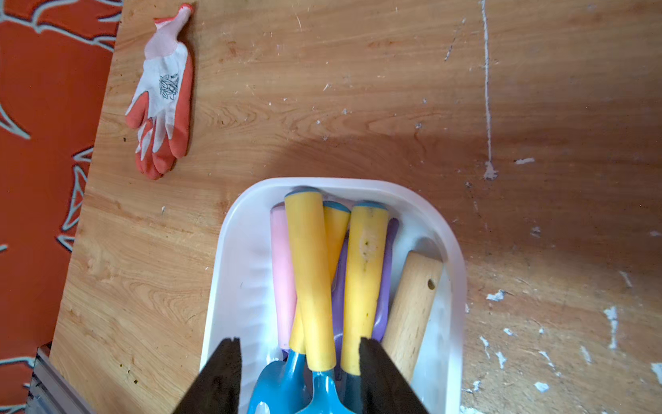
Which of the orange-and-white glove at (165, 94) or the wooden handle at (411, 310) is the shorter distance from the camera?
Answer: The wooden handle
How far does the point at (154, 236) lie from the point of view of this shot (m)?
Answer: ~0.33 metres
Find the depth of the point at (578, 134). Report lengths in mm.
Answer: ~180 millimetres
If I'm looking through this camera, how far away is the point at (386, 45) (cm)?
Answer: ~24 centimetres
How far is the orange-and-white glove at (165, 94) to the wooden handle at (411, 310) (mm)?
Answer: ~366 millimetres
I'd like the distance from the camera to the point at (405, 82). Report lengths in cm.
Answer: ~22 centimetres
